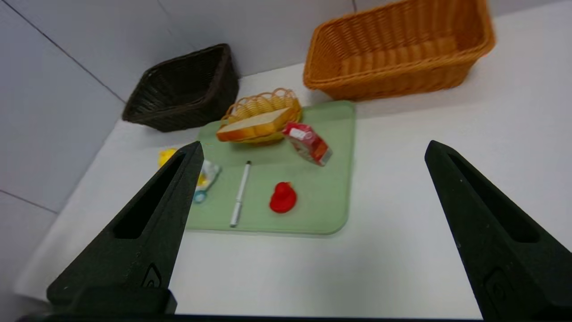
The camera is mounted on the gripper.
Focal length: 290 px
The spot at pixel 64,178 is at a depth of 0.812 metres.
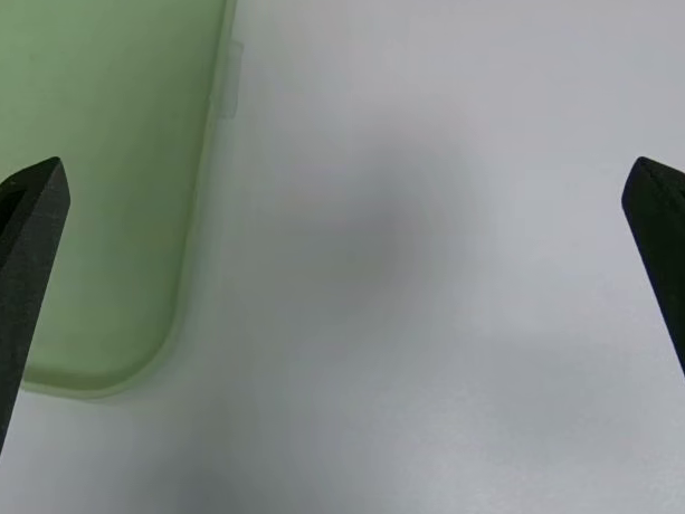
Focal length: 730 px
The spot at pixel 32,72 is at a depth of 0.274 metres.
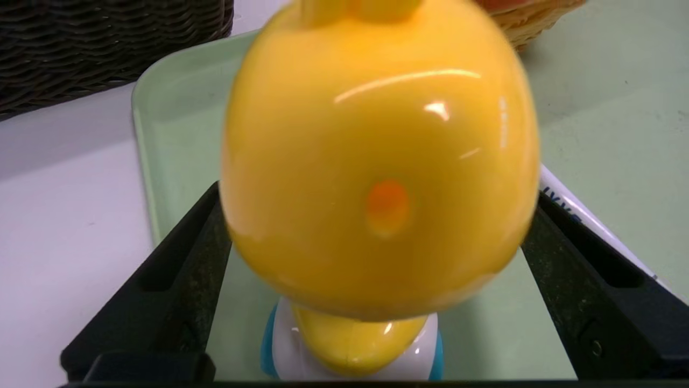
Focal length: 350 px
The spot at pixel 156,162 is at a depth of 0.175 metres.
